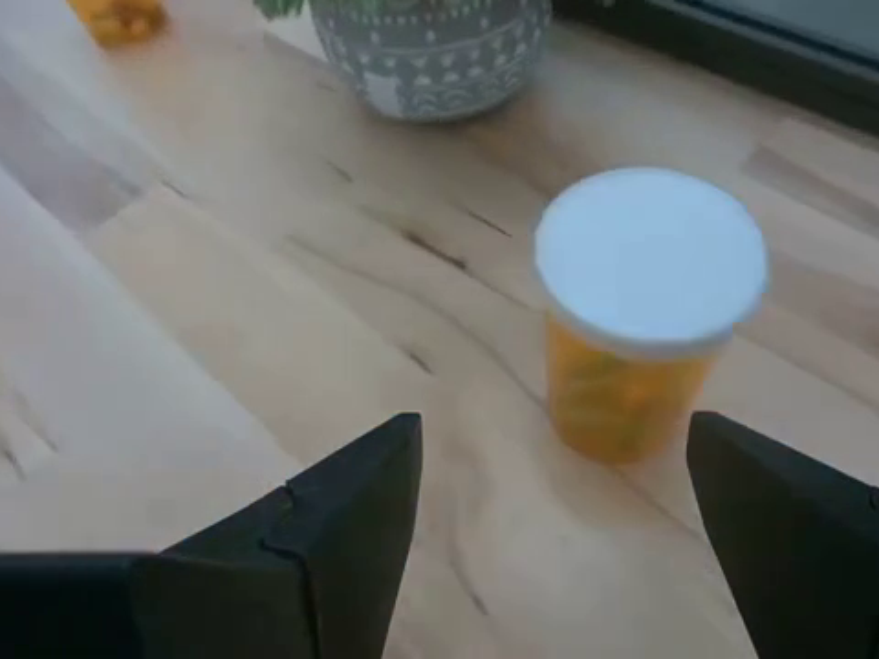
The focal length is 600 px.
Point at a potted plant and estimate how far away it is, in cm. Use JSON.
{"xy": [434, 57], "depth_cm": 20.6}
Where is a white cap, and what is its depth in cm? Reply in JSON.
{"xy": [651, 253], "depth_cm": 11.4}
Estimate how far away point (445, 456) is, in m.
0.164
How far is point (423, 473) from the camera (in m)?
0.162
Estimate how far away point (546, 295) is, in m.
0.115
